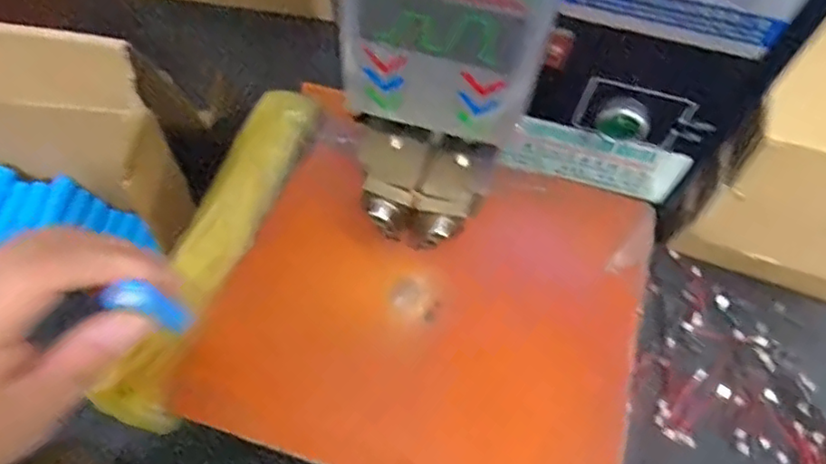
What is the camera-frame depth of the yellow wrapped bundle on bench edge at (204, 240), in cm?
34.4
